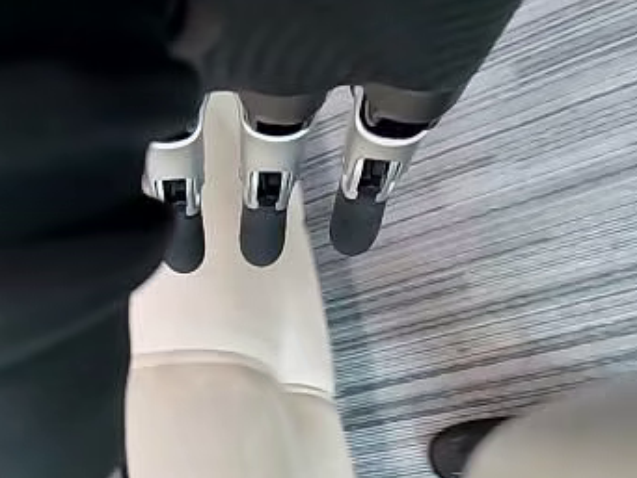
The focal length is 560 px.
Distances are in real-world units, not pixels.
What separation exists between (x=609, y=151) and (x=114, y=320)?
0.628 metres

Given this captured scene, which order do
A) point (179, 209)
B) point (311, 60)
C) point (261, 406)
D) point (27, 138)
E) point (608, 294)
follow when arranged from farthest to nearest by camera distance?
point (608, 294), point (261, 406), point (179, 209), point (311, 60), point (27, 138)

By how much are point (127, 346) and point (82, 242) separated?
0.052ft

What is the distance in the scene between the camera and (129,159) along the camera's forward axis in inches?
2.39

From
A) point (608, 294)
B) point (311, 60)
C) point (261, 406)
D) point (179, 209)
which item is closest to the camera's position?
point (311, 60)

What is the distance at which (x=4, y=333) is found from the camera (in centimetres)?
5.5

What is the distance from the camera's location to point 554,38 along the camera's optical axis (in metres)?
0.658

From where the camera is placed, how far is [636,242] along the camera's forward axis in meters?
0.581

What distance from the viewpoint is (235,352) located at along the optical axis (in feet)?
1.206

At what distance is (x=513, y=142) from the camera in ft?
2.098

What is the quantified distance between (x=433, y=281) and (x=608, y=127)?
0.711 ft

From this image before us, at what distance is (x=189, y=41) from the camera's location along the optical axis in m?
0.068

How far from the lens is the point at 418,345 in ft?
1.997

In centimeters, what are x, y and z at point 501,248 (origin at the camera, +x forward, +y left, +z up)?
(61.2, -18.1, -1.2)

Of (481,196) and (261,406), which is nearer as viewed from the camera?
(261,406)

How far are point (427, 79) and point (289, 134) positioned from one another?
2.60 inches

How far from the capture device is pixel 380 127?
14.2 centimetres

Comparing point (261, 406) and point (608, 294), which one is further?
point (608, 294)

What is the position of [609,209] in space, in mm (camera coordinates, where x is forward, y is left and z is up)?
(595, -270, 24)

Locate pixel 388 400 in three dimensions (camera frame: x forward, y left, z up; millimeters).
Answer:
(601, -73, -172)

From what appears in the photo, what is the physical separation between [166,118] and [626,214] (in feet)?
1.986

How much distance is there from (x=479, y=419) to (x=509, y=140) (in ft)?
0.945

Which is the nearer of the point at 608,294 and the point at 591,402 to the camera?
the point at 591,402
